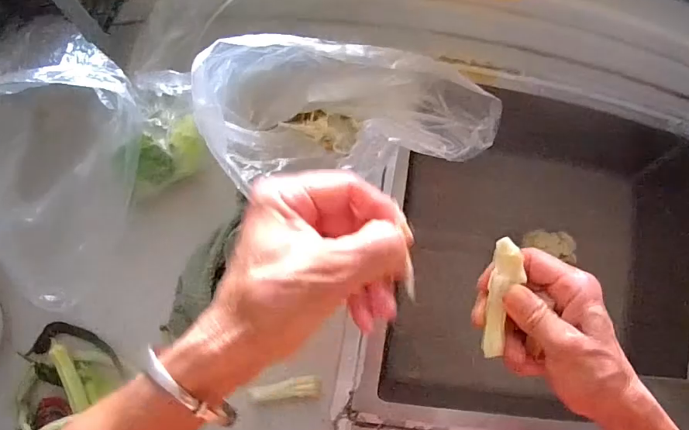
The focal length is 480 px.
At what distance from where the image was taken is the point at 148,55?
20.03 inches

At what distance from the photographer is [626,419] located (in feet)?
0.782

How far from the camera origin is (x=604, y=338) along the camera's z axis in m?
0.245

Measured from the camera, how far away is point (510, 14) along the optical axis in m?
0.537

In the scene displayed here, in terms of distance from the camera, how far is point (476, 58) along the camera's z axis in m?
0.550

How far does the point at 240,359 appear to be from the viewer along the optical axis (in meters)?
0.205

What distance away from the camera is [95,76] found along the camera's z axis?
0.349 meters

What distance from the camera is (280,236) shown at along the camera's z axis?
0.698ft
